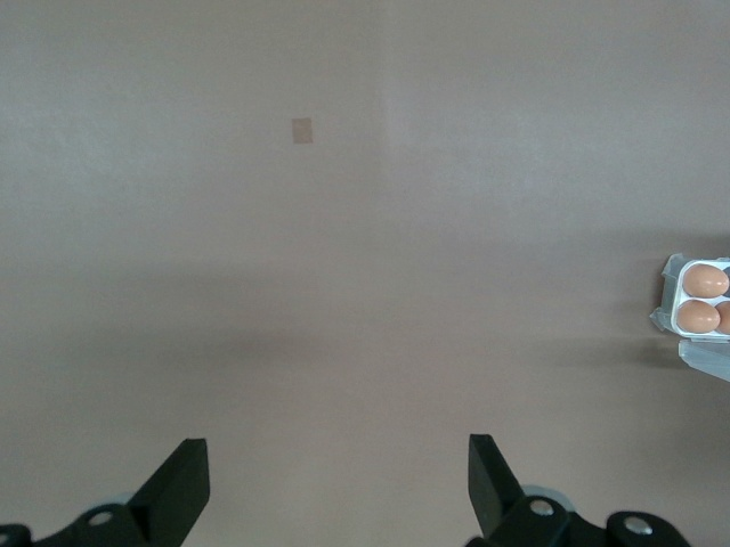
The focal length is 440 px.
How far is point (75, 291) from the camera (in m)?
0.570
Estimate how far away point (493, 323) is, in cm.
58.6
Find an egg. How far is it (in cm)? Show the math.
Position in the image: (705, 282)
Endpoints: (706, 264), (706, 298)
Apparent size = 298 − 264 = 34 px
True size ≈ 4.1 cm
Distance = focal length × true size / apparent size = 440 × 4.1 / 34 = 53.1 cm
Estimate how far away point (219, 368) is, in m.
0.590
